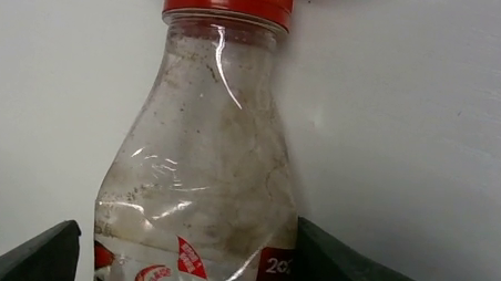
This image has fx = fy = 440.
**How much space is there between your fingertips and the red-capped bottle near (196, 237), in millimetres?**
37 mm

